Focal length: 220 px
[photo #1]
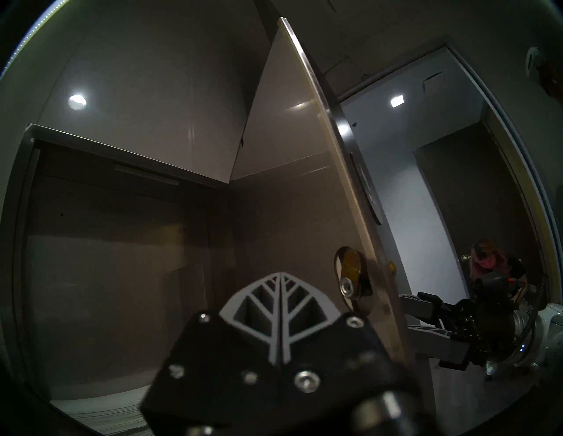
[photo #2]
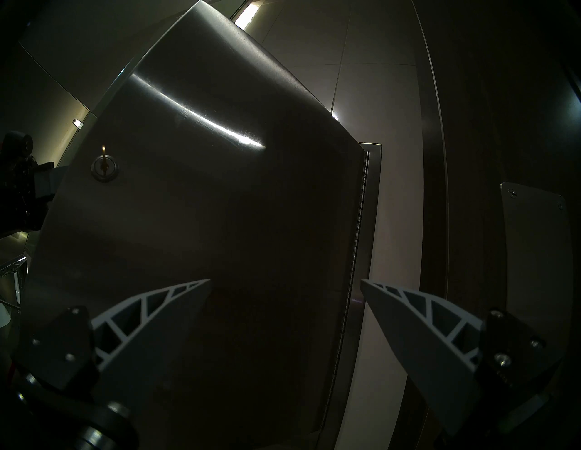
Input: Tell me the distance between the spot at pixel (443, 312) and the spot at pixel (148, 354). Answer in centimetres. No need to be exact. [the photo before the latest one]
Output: 49 centimeters
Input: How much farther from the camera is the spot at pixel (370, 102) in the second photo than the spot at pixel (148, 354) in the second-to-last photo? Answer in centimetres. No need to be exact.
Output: 15 centimeters
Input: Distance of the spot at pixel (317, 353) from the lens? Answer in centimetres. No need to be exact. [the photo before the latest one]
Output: 6 centimeters
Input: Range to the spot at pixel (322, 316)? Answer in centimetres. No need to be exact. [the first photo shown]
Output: 8 centimeters
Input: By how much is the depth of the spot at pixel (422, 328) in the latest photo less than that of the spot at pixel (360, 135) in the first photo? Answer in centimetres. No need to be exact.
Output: 236 centimeters
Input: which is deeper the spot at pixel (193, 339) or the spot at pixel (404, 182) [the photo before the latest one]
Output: The spot at pixel (404, 182)
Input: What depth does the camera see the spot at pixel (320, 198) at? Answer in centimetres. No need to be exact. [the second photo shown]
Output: 35 centimeters
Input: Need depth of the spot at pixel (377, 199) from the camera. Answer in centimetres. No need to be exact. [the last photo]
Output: 40 centimeters
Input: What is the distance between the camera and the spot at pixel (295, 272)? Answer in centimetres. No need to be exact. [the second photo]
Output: 30 centimeters
